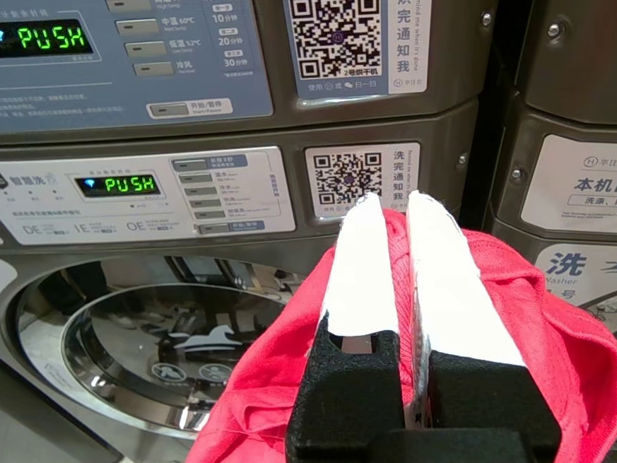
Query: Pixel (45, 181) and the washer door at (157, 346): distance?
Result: roughly 33 centimeters
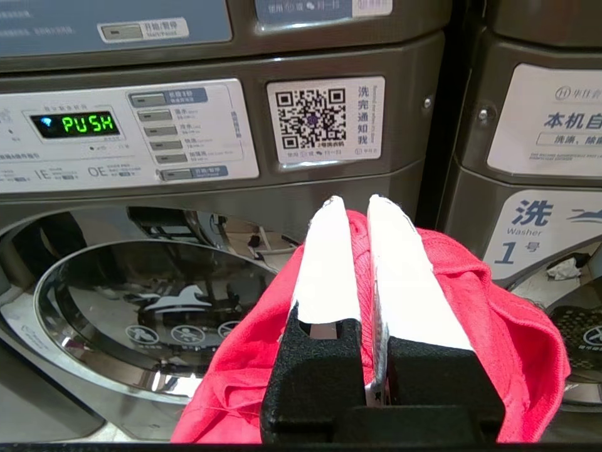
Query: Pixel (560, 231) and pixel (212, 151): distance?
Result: roughly 38 centimeters
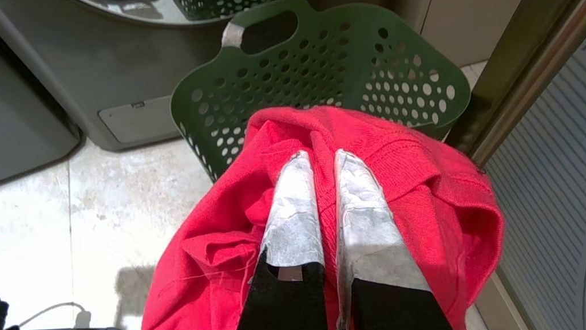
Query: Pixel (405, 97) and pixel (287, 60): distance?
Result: roughly 21 centimeters
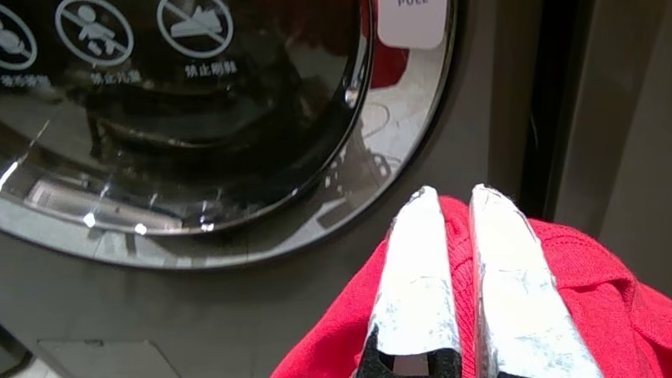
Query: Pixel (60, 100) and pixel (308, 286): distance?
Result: roughly 30 centimeters
